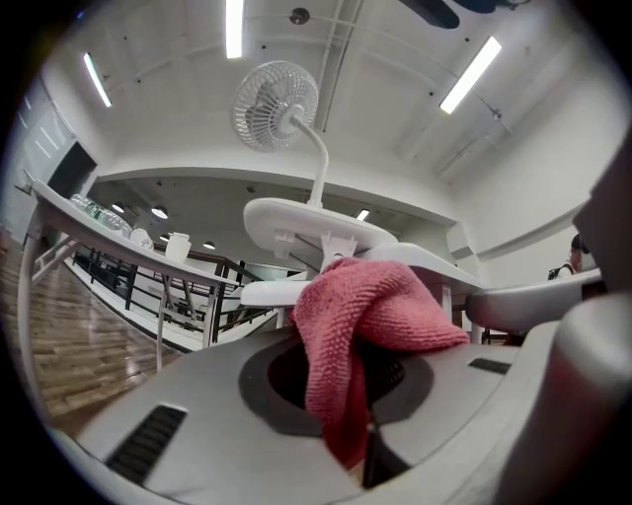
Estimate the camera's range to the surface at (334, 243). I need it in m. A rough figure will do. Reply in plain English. Its depth is about 0.1 m.
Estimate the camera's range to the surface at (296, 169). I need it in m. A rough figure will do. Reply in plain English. Its depth is about 1.8 m.
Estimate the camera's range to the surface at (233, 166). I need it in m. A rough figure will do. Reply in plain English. Its depth is about 1.6 m.
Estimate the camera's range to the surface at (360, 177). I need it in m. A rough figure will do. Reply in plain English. Its depth is about 1.9 m.
